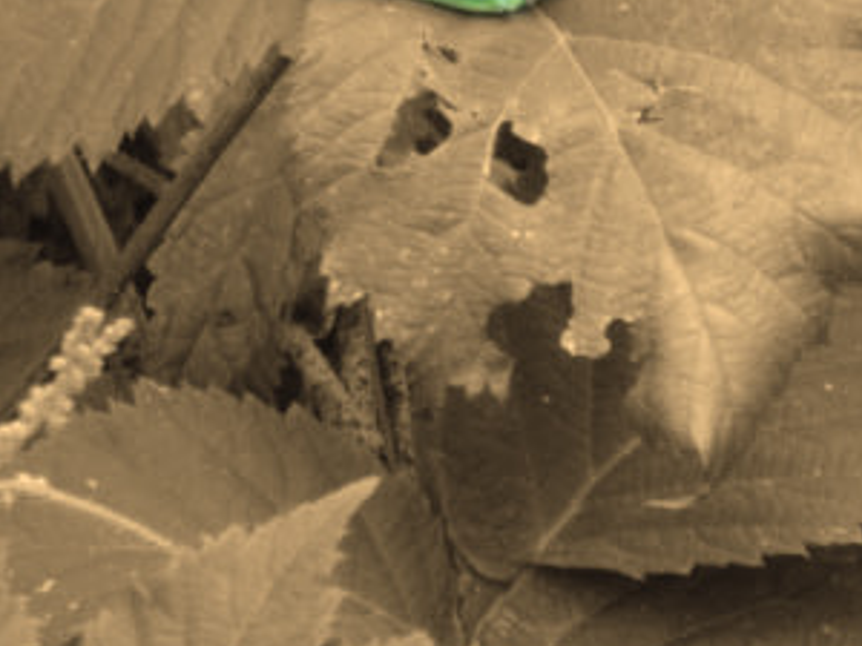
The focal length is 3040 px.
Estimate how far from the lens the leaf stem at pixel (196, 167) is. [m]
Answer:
0.405 meters
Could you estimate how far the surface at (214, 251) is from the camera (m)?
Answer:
0.441 meters
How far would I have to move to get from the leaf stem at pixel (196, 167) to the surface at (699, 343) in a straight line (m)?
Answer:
0.085 meters
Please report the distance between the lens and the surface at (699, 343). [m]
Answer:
0.356 meters
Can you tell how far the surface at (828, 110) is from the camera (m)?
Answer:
0.368 meters
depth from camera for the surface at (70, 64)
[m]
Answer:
0.378 meters
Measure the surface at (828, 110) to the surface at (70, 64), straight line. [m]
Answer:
0.095 meters
